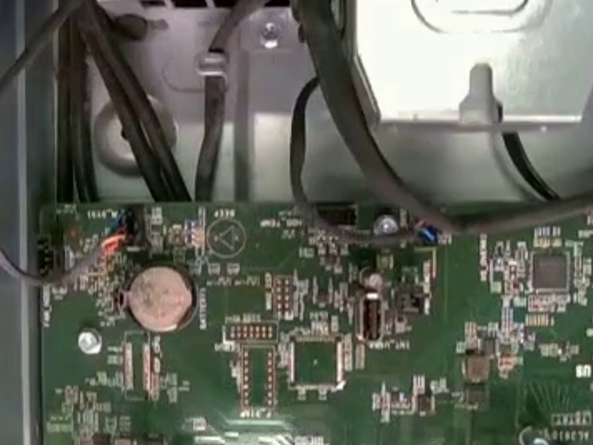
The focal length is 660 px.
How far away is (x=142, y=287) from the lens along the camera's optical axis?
0.667 ft

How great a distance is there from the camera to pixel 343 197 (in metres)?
0.222

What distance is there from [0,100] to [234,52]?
76 millimetres

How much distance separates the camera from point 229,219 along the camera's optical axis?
21.0cm

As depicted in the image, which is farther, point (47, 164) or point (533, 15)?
point (47, 164)

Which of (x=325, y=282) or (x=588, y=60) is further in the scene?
(x=325, y=282)

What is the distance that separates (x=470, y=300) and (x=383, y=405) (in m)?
0.043

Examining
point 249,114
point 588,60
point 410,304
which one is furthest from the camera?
point 249,114

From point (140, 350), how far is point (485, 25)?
0.461ft

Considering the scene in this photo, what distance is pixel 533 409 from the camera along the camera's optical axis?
20.6cm

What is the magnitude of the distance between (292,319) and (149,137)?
0.253 ft

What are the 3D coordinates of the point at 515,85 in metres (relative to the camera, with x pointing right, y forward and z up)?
(0.042, 0.128, 0.026)

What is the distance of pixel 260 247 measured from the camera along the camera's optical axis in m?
0.209

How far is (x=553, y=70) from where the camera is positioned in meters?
0.128

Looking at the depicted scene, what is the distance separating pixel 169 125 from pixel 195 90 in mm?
15

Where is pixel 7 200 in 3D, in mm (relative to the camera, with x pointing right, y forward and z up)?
(-85, 194, 6)

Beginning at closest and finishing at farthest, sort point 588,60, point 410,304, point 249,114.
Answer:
point 588,60
point 410,304
point 249,114

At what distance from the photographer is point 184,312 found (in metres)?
0.202

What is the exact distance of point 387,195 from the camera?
0.519ft

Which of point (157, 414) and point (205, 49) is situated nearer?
point (157, 414)

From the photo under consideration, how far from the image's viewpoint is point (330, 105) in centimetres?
14.0

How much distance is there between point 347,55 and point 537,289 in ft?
0.367

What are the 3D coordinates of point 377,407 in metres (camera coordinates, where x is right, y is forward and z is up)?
(0.026, 0.206, -0.059)
